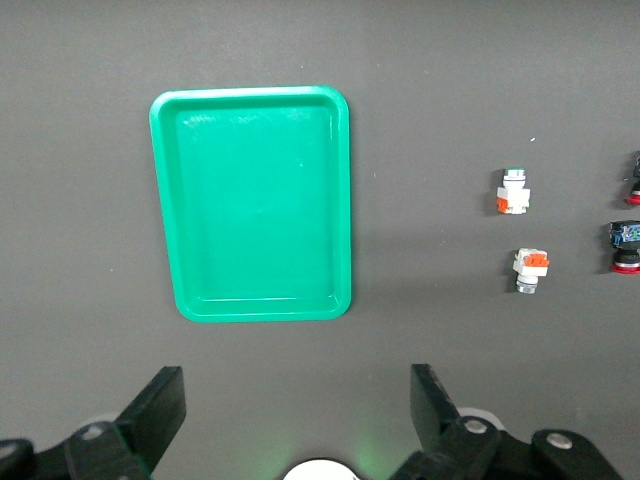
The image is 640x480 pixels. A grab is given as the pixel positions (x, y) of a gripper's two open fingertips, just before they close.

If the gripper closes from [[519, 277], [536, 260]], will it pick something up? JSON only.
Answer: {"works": false, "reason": "too_narrow"}

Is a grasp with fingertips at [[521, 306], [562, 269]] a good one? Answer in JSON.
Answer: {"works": false, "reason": "misses"}

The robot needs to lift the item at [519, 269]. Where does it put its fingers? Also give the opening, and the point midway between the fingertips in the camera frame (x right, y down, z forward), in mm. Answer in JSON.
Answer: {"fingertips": [[501, 269], [549, 268]], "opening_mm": 74, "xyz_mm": [308, 37, 587]}

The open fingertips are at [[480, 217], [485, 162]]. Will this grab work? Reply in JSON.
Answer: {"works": false, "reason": "misses"}

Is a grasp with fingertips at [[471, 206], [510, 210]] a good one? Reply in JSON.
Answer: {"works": false, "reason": "finger_hits_object"}

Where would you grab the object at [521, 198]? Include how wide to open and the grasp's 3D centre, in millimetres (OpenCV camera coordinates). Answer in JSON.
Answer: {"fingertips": [[505, 217], [510, 162]], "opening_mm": 79, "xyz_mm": [266, -78, 554]}

